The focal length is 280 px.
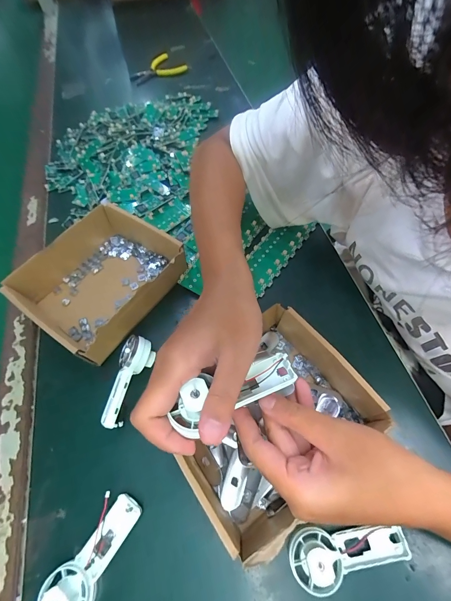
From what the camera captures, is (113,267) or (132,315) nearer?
(132,315)

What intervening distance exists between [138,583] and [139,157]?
535 millimetres

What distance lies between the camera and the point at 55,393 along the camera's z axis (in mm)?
314

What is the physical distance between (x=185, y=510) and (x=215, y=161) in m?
0.36

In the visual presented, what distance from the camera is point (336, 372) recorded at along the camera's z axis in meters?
0.28

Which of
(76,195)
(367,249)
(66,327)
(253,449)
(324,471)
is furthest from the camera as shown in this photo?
(76,195)

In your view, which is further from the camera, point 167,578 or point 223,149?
point 223,149

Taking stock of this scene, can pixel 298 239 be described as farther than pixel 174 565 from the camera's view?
Yes

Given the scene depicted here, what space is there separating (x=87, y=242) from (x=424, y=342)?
1.399 ft

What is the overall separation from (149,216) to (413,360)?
0.42 meters

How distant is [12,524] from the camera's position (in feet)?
0.84

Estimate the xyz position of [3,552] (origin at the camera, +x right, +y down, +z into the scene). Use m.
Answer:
(-0.195, 0.221, 0.246)

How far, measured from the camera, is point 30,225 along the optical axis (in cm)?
43.3

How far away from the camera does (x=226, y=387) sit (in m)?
0.17

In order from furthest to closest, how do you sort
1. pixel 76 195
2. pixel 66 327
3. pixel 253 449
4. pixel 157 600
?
pixel 76 195 > pixel 66 327 > pixel 157 600 > pixel 253 449

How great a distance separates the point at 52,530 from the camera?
0.25m

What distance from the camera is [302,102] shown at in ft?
0.85

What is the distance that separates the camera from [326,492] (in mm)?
160

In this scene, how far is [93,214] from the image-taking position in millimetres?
370

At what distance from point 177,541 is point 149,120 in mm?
626

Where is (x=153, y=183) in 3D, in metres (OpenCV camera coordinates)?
(-0.115, -0.188, 0.451)

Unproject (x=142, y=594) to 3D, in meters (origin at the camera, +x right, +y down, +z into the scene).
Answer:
(-0.067, 0.237, 0.226)
